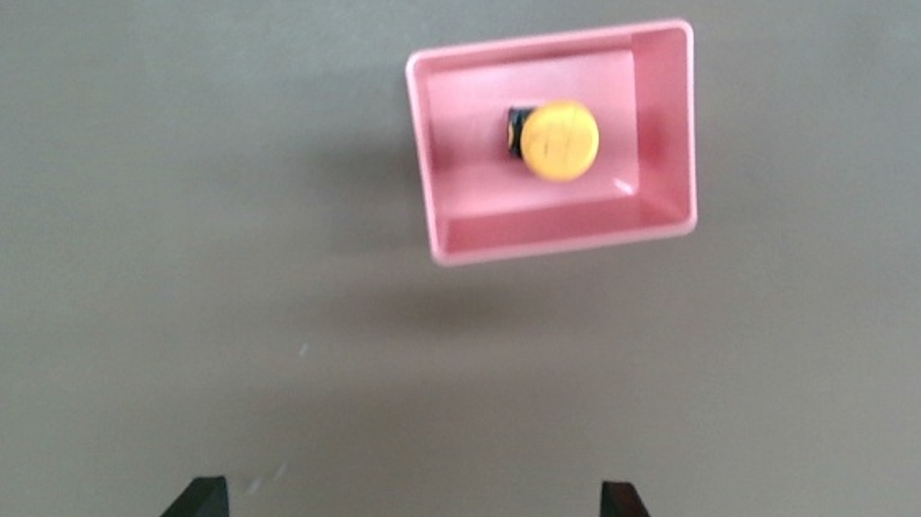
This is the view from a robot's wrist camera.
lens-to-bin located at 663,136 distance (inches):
14.2
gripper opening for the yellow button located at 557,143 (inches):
1.6
